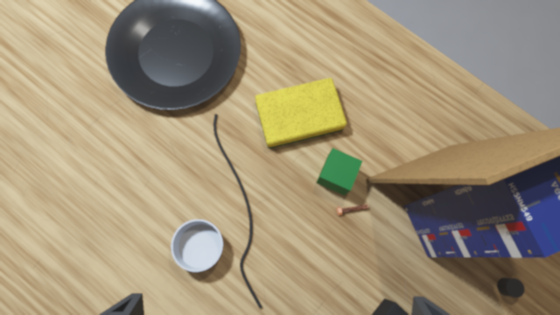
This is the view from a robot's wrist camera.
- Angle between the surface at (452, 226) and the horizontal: 90 deg
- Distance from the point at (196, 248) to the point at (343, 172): 20.3 centimeters
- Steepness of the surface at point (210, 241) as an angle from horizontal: 0 deg
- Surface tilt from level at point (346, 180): 0 deg
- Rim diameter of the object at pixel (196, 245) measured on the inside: 5.7 centimeters
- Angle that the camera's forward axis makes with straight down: 14 deg
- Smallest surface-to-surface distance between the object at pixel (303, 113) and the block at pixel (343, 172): 2.8 centimeters
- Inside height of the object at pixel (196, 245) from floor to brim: 2.4 centimeters
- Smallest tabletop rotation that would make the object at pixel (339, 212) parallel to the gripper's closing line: 9 deg
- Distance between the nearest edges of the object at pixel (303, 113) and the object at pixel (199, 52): 4.2 centimeters
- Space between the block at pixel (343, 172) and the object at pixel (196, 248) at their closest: 13.6 centimeters
